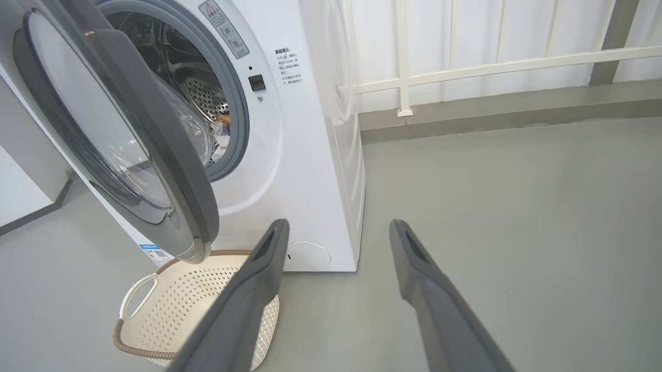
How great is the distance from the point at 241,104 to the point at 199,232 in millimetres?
217

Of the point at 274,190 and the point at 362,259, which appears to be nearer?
the point at 274,190

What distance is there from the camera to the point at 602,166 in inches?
29.12

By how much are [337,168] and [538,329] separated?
0.45 metres

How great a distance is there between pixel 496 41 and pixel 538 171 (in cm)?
57.7

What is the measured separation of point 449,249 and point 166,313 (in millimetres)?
663

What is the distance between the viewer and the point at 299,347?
0.49 meters

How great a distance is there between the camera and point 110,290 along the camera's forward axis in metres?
0.73

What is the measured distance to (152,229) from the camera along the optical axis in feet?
1.47

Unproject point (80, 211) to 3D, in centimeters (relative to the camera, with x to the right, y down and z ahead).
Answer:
(-122.4, 13.8, 121.1)

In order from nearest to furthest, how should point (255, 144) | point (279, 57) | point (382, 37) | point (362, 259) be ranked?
1. point (279, 57)
2. point (255, 144)
3. point (362, 259)
4. point (382, 37)

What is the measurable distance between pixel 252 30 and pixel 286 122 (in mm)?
128

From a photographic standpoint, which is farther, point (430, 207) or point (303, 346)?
point (430, 207)

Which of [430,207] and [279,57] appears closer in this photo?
[279,57]

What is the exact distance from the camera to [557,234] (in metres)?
0.58

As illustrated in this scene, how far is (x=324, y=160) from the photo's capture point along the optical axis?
0.42m

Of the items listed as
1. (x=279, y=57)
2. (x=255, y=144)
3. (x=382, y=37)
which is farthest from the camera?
(x=382, y=37)

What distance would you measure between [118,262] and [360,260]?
80.7cm

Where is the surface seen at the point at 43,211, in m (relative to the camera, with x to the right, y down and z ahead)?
(-1.509, 0.151, 1.272)

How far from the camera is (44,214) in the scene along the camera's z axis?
1.27 meters

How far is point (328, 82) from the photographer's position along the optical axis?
1.363 feet

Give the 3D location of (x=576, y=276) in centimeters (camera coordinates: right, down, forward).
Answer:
(49.3, 18.6, 48.7)

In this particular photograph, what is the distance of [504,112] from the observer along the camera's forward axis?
1033 mm
